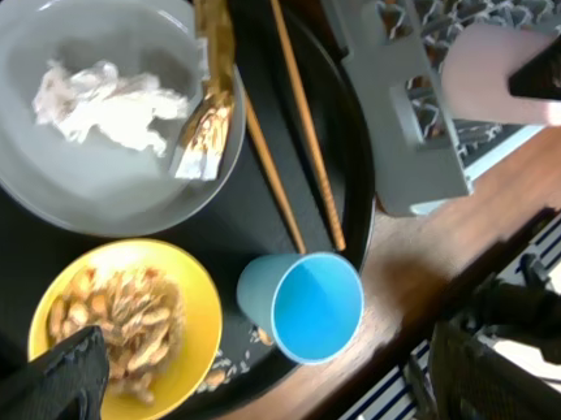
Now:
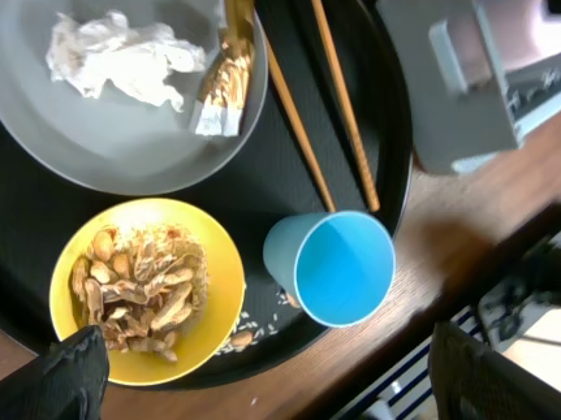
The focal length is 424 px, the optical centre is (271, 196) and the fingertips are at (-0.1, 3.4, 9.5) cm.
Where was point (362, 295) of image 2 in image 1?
[334, 331]
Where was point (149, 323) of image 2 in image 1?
[125, 364]
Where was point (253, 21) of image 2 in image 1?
[232, 74]
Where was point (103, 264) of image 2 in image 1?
[81, 305]
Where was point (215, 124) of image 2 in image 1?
[194, 168]
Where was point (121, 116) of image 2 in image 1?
[104, 159]
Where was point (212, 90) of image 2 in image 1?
[194, 137]
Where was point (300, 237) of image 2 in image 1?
[276, 279]
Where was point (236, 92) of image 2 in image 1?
[216, 140]
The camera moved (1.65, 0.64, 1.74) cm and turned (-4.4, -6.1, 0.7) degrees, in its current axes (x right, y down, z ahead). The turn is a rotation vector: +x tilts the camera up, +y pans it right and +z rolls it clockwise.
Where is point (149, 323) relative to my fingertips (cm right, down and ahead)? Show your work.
Match in image 1: (125, 364)
Lens distortion: small
Without the rotation = (125, 364) rotated by (4.4, 6.1, -0.7) degrees = (179, 324)
Parallax in x = 179 - 149 = 30 px
Pixels from centre = 179 - 271 = -92 px
Depth = (focal length * move right - pixels from centre * move ahead) / parallax = (424 * 1.65 - (-92) * 1.74) / 30 = (699.6 - (-160.08)) / 30 = 859.68 / 30 = 28.7 cm
Right of the camera = (x - centre x) * depth / focal length = (149 - 271) * 28.7 / 424 = -8.3 cm
Down from the camera = (y - centre y) * depth / focal length = (323 - 196) * 28.7 / 424 = 8.6 cm
From the fingertips = (right, down, depth) - fingertips = (-8.3, 8.6, 28.7) - (-0.1, 3.4, 9.5) = (-8.2, 5.2, 19.2) cm
Would closing now pinch that exact spot? no
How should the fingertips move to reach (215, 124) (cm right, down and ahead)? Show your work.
Match in image 1: (194, 168)
Lens distortion: small
Without the rotation = (194, 168) rotated by (4.4, 6.1, -0.7) degrees = (239, 136)
Parallax in x = 239 - 215 = 24 px
Pixels from centre = 239 - 271 = -32 px
Depth = (focal length * move right - pixels from centre * move ahead) / parallax = (424 * 1.65 - (-32) * 1.74) / 24 = (699.6 - (-55.68)) / 24 = 755.28 / 24 = 31.5 cm
Right of the camera = (x - centre x) * depth / focal length = (215 - 271) * 31.5 / 424 = -4.2 cm
Down from the camera = (y - centre y) * depth / focal length = (124 - 196) * 31.5 / 424 = -5.3 cm
From the fingertips = (right, down, depth) - fingertips = (-4.2, -5.3, 31.5) - (-0.1, 3.4, 9.5) = (-4.1, -8.7, 22.0) cm
Would closing now pinch that exact spot? no
